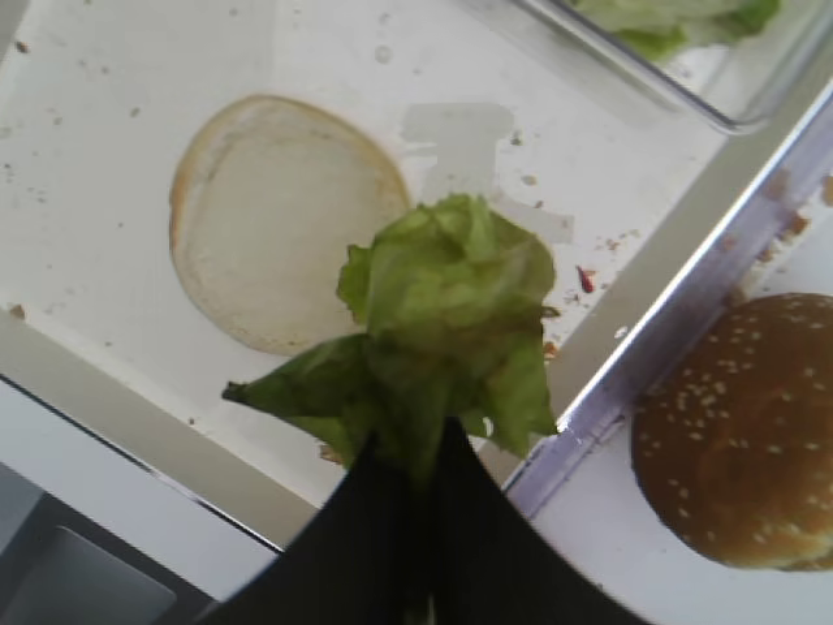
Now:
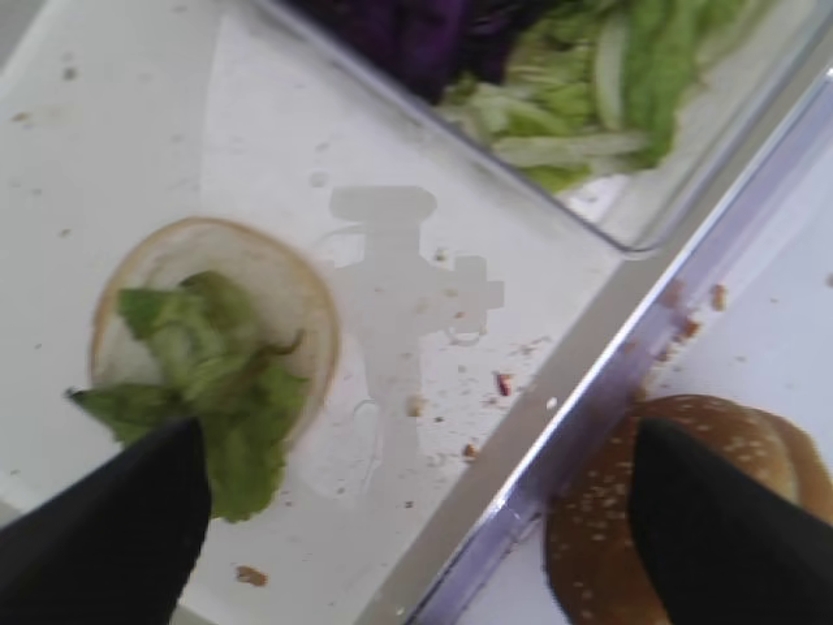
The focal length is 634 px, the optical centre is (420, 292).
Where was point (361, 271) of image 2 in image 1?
[437, 155]
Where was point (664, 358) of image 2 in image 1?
[767, 258]
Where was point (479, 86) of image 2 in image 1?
out of view
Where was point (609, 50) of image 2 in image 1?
out of view
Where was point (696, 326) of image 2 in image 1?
[805, 222]
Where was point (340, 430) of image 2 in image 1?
hidden
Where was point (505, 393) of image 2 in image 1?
[589, 290]
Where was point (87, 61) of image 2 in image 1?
out of view
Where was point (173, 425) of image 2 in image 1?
on the gripper
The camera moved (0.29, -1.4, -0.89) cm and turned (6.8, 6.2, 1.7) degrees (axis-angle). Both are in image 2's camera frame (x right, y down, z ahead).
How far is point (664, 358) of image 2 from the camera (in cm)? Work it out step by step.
In image 1: (767, 258)
Lens distortion: small
Without the rotation = (767, 258) rotated by (-6.8, -6.2, -1.7) degrees = (682, 324)
Shift in y = 324 − 358 = -34 px
Pixels from centre = 324 − 292 = 32 px
Depth = (focal length × move down − pixels from centre × move ahead) / shift = (634 × (-1.4) − 32 × (-0.89)) / (-34) = (-887.6 − (-28.48)) / (-34) = -859.12 / (-34) = 25.3 cm
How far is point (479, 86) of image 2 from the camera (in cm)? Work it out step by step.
In image 1: out of view, so can't triangulate
Depth ≈ 22.7 cm
